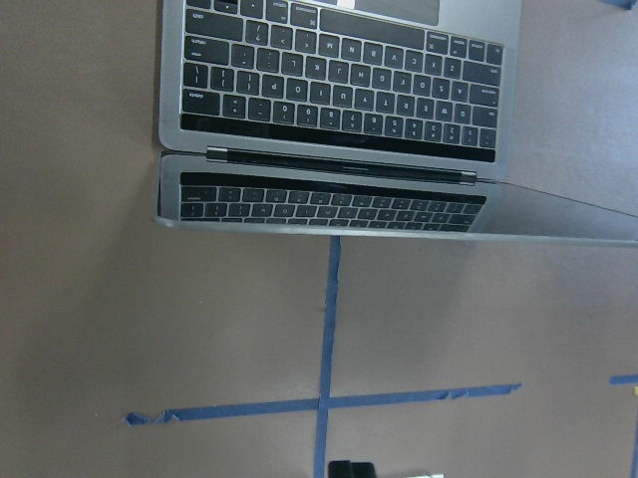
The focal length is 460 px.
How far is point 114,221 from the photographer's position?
335 mm

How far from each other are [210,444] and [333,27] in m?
0.347

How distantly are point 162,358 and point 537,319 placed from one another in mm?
361

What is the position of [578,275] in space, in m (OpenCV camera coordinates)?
(0.270, 0.035, 0.483)

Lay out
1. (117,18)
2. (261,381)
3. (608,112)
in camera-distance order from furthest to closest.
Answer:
(608,112) > (261,381) > (117,18)

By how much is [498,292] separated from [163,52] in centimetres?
36.1

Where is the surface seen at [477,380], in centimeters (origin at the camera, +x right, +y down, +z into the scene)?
(15.4, 13.6, 45.4)

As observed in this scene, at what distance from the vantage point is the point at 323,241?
0.388 metres

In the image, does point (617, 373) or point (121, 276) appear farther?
point (617, 373)

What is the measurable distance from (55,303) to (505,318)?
0.394m

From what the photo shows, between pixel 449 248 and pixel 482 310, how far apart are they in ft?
0.240

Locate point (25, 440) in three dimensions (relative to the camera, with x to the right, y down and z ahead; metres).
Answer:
(-0.210, 0.143, 0.330)

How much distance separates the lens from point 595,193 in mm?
479

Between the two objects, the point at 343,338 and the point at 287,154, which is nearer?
the point at 287,154

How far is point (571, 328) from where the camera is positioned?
487 millimetres

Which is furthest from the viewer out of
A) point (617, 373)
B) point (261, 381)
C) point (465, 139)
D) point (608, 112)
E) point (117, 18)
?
point (617, 373)

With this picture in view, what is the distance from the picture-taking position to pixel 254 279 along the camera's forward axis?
372 mm

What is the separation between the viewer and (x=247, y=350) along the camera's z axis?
37.6cm

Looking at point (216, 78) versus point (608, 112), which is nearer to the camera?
point (216, 78)

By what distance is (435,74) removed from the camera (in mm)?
396

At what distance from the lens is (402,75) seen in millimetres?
387

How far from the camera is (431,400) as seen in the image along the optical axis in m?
0.439

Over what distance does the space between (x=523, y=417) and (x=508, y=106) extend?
313 mm
